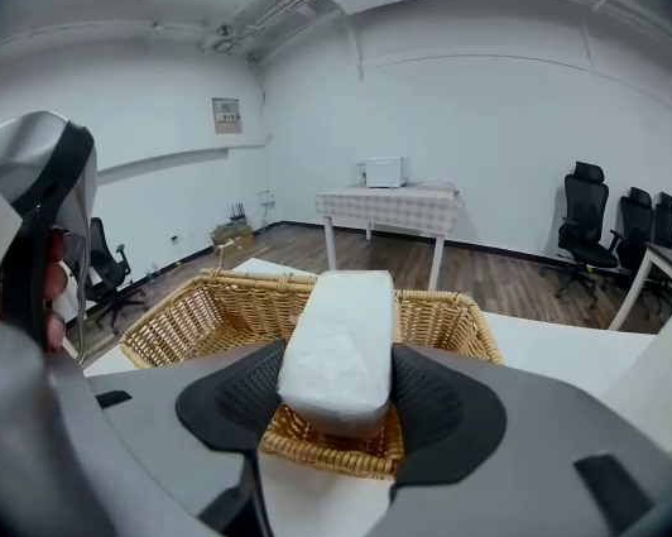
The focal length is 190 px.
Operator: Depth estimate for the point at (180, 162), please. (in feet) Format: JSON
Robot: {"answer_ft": 6}
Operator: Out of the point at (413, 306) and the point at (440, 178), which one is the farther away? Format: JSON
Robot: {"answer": "point at (440, 178)"}
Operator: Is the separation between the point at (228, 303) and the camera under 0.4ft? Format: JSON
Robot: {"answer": false}
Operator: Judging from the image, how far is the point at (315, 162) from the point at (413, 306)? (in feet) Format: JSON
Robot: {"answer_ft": 9}
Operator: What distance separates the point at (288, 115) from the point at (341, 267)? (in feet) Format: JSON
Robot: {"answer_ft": 8}
